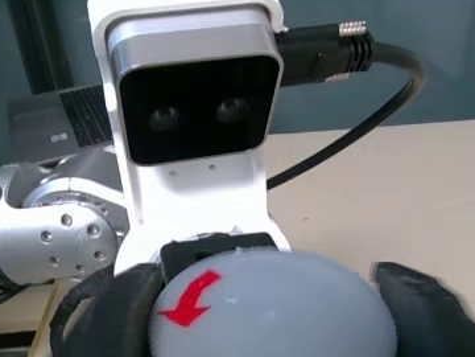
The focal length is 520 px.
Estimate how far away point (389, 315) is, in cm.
10.4
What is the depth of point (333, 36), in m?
0.162
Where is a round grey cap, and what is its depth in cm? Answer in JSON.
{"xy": [275, 343], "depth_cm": 9.6}
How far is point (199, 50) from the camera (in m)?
0.136
